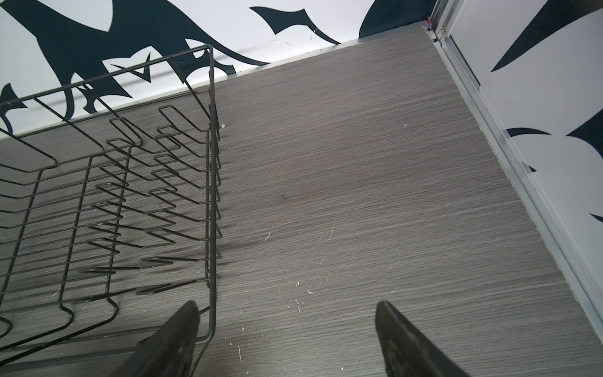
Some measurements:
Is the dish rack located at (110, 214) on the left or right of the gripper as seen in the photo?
Left

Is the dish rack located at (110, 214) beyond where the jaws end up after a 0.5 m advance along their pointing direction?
Nope

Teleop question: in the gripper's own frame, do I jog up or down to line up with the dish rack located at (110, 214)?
Down

